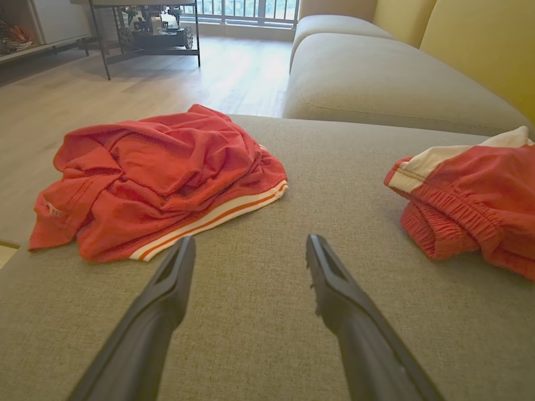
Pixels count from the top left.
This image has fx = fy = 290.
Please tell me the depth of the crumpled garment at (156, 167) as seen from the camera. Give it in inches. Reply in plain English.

The crumpled garment at (156, 167) sits 9.9 in from the camera.

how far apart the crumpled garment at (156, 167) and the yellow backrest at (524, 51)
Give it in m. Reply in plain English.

Going straight from the crumpled garment at (156, 167) to the yellow backrest at (524, 51) covers 0.939 m.

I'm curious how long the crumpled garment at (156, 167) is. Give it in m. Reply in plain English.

Tip to tip, the crumpled garment at (156, 167) measures about 0.226 m.

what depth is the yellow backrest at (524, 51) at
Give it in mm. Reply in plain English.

The yellow backrest at (524, 51) appears at a camera distance of 666 mm.

